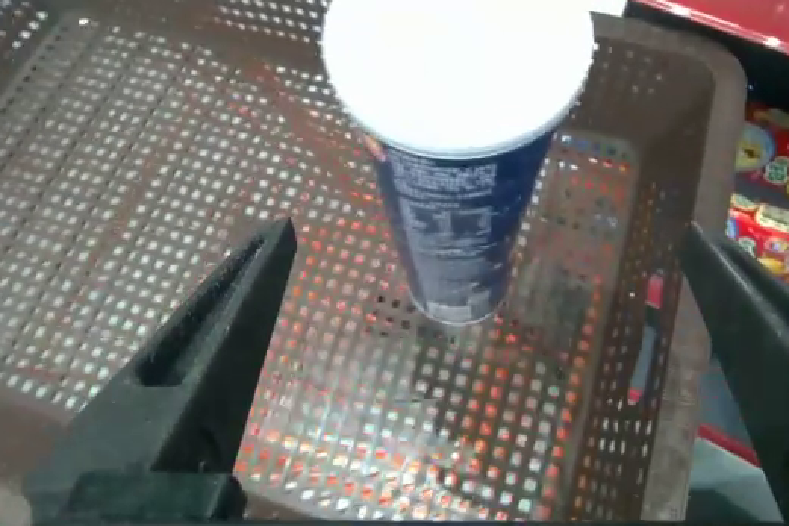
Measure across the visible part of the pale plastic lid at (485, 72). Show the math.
Physical span ≈ 6.7 cm
Edges: (327, 72), (586, 72)
Span in the image = 586 - 327 = 259 px
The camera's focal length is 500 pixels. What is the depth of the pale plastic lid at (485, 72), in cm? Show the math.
Depth = focal length · physical span / span in the image = 500 · 6.7 / 259 = 12.9 cm
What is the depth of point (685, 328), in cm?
24.1
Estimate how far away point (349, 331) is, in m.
0.318
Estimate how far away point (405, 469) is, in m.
0.288
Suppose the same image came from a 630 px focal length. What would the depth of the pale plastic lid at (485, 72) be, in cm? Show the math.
Depth = focal length · physical span / span in the image = 630 · 6.7 / 259 = 16.3 cm
